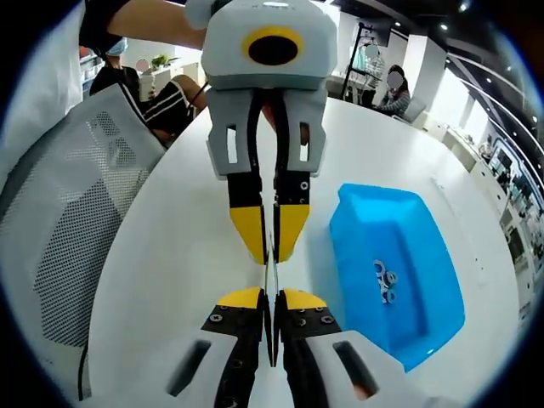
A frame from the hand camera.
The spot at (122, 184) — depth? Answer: 18.9 centimeters.
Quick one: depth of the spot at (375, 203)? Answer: 16.9 centimeters.
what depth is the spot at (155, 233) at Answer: 15.8 centimeters.
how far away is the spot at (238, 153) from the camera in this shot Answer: 10.8 centimeters.
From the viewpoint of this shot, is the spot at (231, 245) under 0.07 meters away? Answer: No.
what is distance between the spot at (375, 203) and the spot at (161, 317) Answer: 23.2 centimeters.
